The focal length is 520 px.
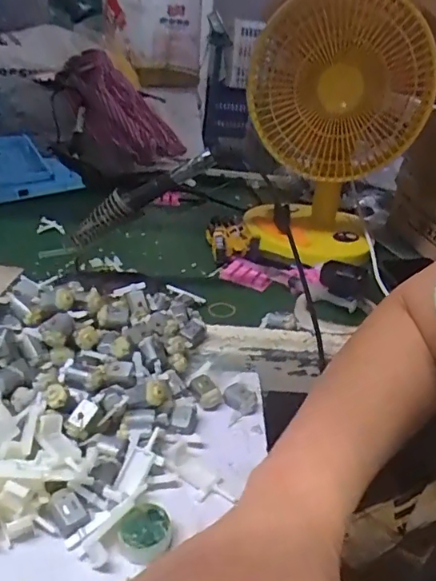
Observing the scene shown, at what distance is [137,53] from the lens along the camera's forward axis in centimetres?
168.6

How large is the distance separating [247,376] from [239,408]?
0.045 meters

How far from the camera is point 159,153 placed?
97.4cm

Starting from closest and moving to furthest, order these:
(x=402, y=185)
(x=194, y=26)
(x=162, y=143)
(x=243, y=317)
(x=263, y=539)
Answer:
(x=263, y=539) < (x=243, y=317) < (x=402, y=185) < (x=162, y=143) < (x=194, y=26)

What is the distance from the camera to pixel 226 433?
417mm

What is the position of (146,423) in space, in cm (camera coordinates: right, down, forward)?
(-5.4, 10.2, 39.6)

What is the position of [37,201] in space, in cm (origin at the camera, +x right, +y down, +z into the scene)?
(-28.3, -13.8, 82.9)

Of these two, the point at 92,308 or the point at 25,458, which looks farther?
the point at 92,308

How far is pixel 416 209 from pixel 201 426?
0.524m

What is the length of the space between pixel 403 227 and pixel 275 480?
609 millimetres

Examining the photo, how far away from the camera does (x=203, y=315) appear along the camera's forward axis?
55.9cm

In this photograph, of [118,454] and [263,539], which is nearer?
[263,539]

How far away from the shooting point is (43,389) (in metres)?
0.402

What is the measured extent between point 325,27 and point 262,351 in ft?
1.234

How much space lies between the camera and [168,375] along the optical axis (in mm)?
445

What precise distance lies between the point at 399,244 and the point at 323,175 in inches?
8.25

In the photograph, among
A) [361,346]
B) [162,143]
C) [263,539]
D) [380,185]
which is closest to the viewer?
[263,539]

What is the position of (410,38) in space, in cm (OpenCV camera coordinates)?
(21.4, -27.9, 58.4)

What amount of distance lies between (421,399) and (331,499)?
0.381ft

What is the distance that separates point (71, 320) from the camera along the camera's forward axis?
0.442m

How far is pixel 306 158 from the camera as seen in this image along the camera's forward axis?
652 millimetres

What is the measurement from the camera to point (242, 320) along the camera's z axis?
21.85 inches

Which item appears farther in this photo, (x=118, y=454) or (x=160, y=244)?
(x=160, y=244)
